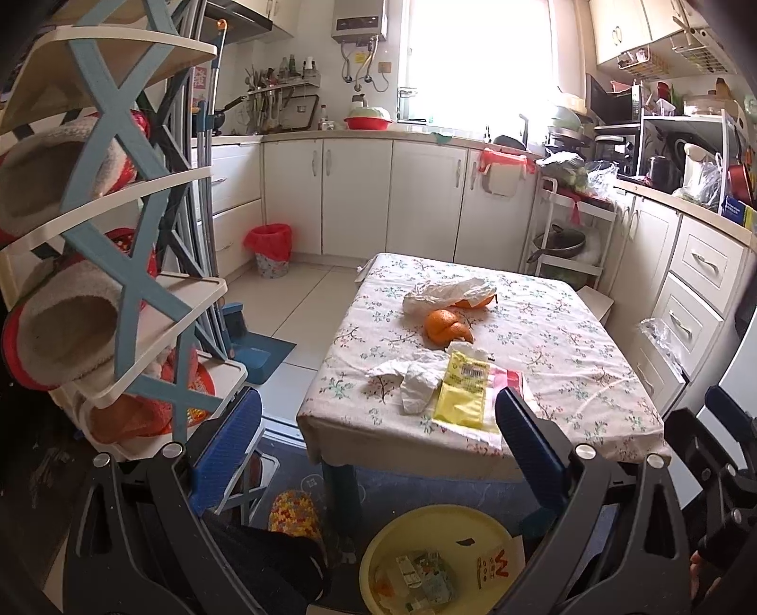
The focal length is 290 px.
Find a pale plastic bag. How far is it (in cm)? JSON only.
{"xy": [426, 297], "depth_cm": 46.9}
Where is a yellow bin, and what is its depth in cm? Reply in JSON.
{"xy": [440, 526], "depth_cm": 36.8}
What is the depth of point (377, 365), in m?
0.367
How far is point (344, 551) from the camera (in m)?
0.461
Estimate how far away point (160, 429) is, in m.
0.322
